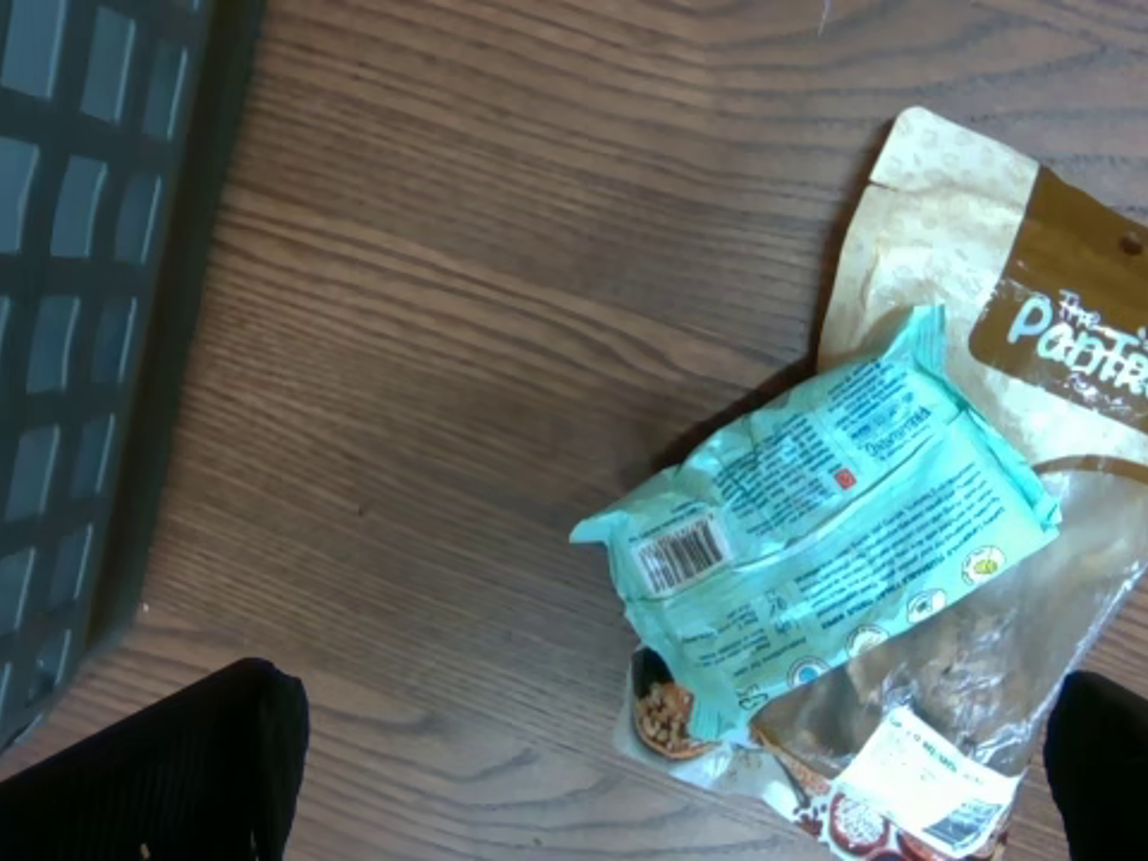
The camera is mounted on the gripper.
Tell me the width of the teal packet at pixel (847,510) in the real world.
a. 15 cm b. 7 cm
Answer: b. 7 cm
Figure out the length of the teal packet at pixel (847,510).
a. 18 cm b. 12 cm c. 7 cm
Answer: b. 12 cm
